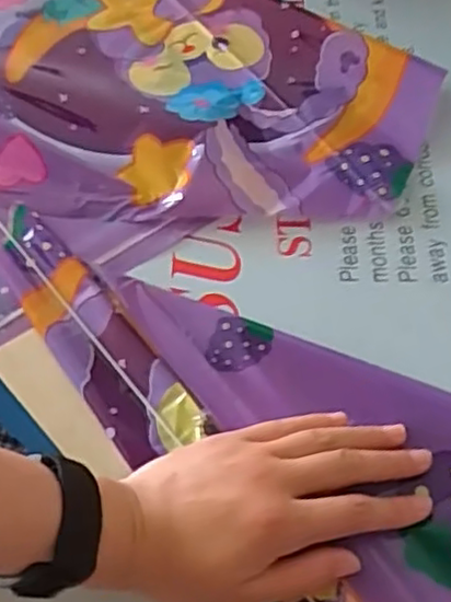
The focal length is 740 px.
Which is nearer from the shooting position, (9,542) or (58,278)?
(9,542)

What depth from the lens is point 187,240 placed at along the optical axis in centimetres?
49.8

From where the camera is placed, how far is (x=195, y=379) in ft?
1.437

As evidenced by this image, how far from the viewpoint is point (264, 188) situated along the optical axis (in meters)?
0.502

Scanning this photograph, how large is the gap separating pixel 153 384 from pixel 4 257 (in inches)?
5.51

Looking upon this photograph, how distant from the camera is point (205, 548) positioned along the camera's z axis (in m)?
0.352

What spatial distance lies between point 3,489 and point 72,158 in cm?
29.5

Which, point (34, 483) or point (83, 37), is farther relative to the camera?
point (83, 37)

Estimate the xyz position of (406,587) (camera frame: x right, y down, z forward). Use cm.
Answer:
(9.0, 14.2, 37.3)

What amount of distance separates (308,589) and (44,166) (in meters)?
0.333

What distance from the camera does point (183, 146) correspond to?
0.523 m

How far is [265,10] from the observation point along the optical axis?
23.55 inches

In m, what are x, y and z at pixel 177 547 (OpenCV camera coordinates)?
(-0.023, 0.117, 0.355)

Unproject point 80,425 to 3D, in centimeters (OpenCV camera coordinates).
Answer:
(-8.4, 7.2, 43.0)

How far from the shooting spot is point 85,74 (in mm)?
587

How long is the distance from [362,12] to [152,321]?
339 mm

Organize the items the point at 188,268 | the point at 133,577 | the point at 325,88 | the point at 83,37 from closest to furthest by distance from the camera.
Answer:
the point at 133,577
the point at 188,268
the point at 325,88
the point at 83,37

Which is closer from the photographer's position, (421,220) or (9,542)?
(9,542)

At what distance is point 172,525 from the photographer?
360 mm

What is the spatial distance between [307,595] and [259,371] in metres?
0.127

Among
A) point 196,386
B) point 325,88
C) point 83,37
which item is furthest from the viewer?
point 83,37

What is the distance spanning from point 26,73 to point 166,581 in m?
0.419

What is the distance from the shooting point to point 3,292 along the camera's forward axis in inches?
18.87
